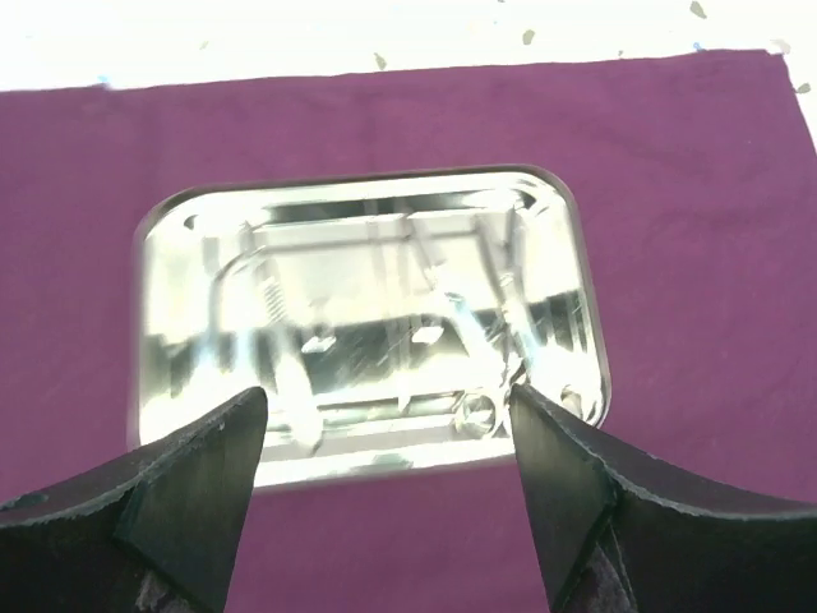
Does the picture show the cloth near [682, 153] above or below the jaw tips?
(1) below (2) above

(2) above

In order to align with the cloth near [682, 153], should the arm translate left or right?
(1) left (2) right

(2) right

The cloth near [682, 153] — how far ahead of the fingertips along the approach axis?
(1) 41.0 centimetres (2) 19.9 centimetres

(2) 19.9 centimetres

